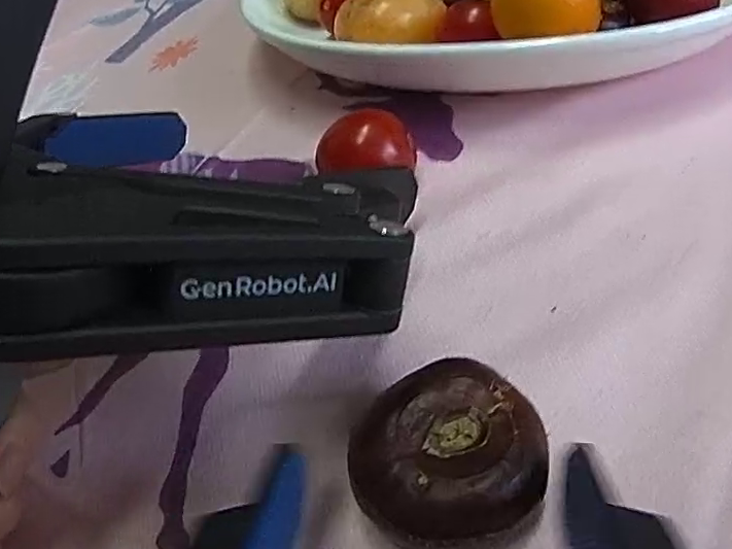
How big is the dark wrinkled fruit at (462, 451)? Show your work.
True span ≈ 3.9 cm
Edges: (384, 530), (520, 394)
Span in pixels = √((520 - 384)² + (530 - 394)²) = 192 px
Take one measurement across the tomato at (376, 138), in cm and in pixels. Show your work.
True span ≈ 2.9 cm
Edges: (319, 142), (410, 137)
Span in pixels = √((410 - 319)² + (142 - 137)²) = 91 px
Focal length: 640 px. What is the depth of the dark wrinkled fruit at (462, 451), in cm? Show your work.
Distance from the camera = focal length × true span / span in pixels = 640 × 3.9 / 192 = 13.0 cm
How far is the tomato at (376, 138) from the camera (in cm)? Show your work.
Distance from the camera = focal length × true span / span in pixels = 640 × 2.9 / 91 = 20.4 cm
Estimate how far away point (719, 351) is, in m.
0.145
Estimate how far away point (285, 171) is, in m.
0.223
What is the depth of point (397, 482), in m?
0.119
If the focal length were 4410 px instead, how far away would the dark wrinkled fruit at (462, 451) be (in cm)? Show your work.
Distance from the camera = focal length × true span / span in pixels = 4410 × 3.9 / 192 = 89.6 cm
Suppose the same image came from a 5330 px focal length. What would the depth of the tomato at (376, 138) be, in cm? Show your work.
Distance from the camera = focal length × true span / span in pixels = 5330 × 2.9 / 91 = 169.9 cm
